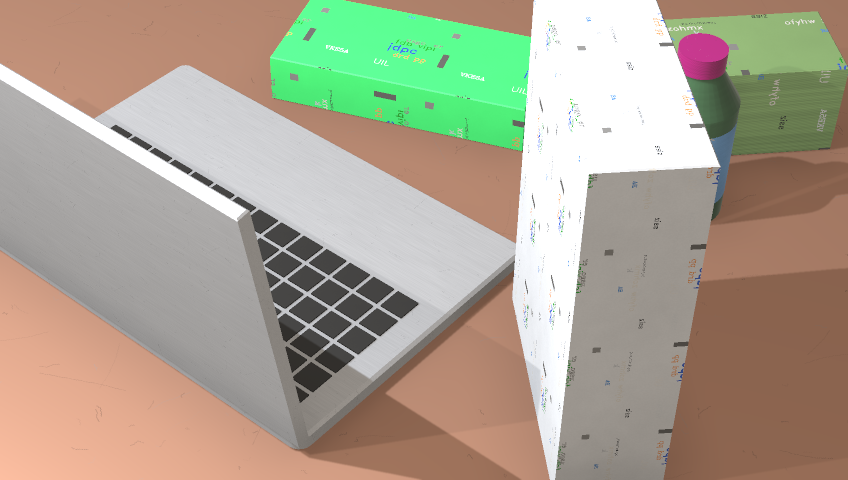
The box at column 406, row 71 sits one hundred five centimetres from the camera.
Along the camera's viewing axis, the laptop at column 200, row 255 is seventy-five centimetres out.
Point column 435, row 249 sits ninety-five centimetres from the camera.
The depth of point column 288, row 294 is ninety-two centimetres.
